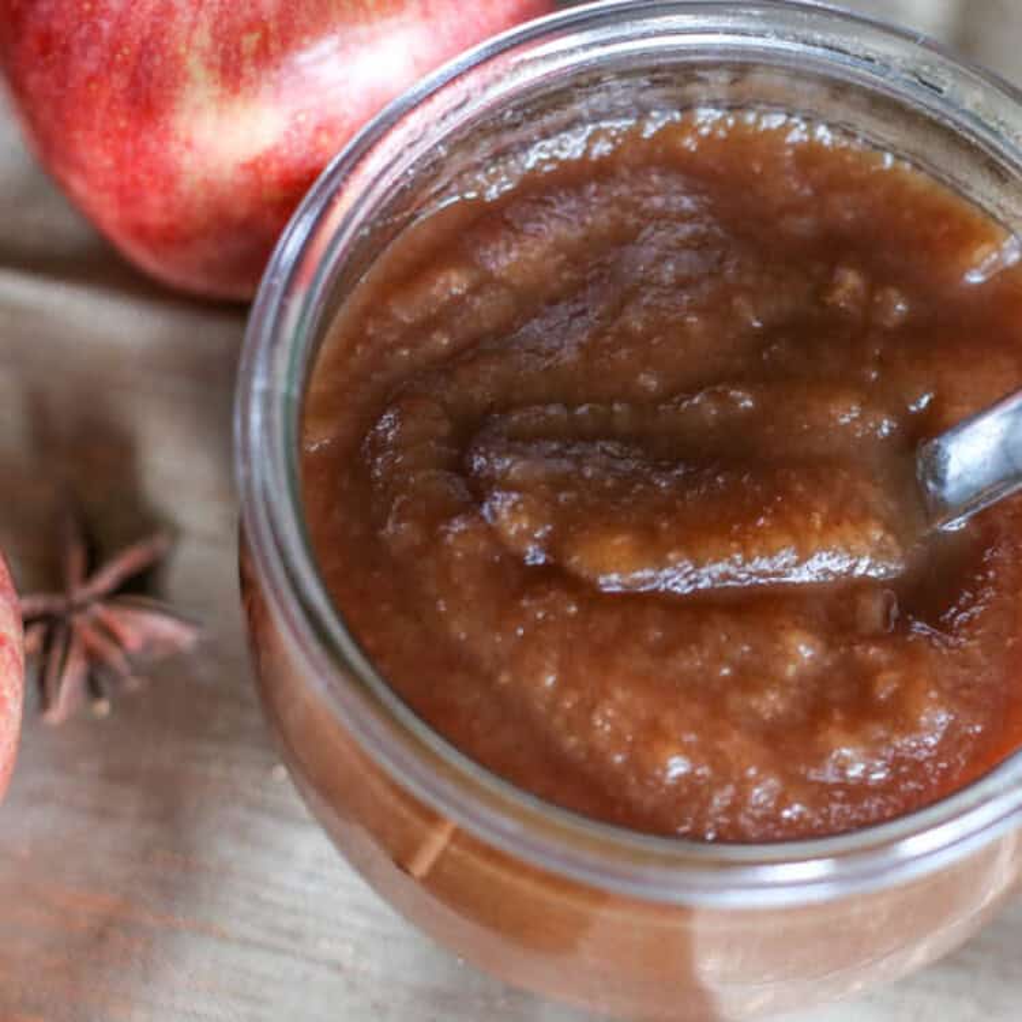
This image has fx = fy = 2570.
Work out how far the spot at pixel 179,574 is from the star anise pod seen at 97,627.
1.2 centimetres
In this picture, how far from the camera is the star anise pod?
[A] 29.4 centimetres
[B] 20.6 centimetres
A
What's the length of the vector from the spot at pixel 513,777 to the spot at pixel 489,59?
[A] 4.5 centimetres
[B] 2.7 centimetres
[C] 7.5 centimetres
C
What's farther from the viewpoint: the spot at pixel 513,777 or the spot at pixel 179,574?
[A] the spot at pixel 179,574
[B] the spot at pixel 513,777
A
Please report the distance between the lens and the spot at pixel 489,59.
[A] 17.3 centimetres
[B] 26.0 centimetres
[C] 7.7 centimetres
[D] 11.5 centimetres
B
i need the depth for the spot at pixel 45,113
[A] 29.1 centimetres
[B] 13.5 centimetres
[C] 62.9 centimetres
A
